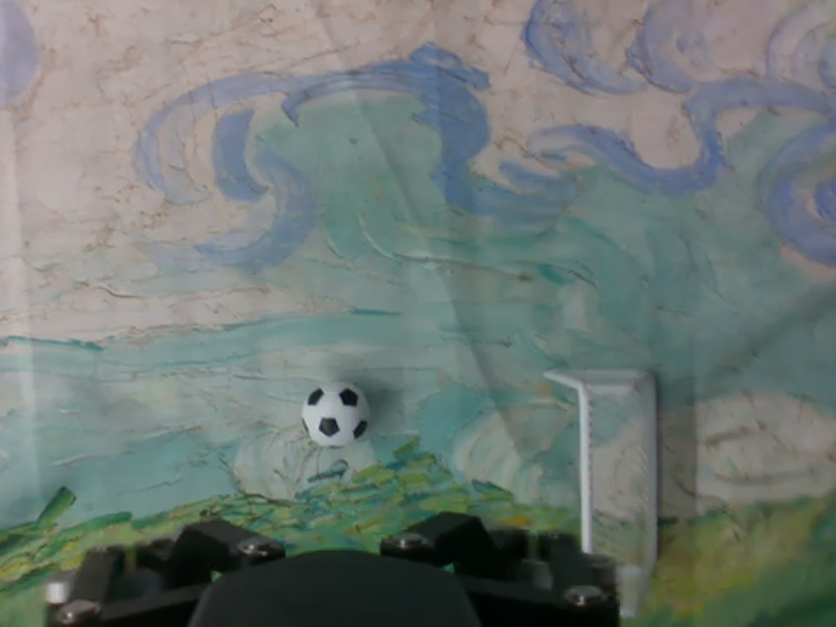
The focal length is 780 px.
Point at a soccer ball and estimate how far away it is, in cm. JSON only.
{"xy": [335, 408], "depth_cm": 38.6}
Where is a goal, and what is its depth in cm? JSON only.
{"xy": [617, 455], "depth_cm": 42.3}
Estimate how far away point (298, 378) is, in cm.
41.7
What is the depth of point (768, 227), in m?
0.424
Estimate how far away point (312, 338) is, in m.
0.417
